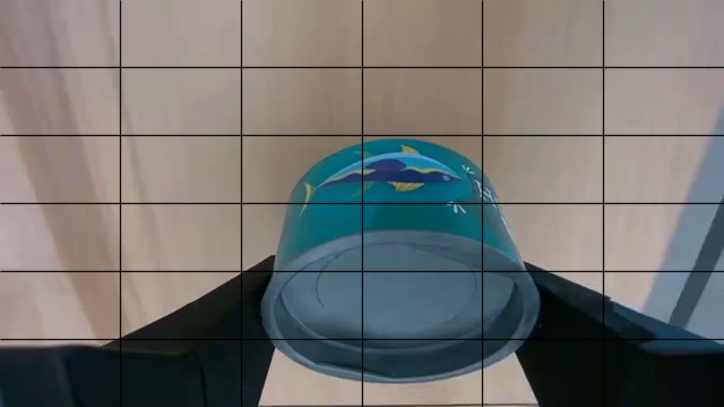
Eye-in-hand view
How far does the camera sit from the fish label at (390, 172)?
85 mm
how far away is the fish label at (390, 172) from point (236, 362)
52 mm
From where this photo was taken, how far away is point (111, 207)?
181 mm
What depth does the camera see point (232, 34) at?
143 mm
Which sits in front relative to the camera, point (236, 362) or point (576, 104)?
Point (236, 362)
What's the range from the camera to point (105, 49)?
154 mm
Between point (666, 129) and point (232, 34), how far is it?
176 mm
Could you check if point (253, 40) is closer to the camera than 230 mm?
Yes
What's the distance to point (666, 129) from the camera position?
146 mm
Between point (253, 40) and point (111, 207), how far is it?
113 mm
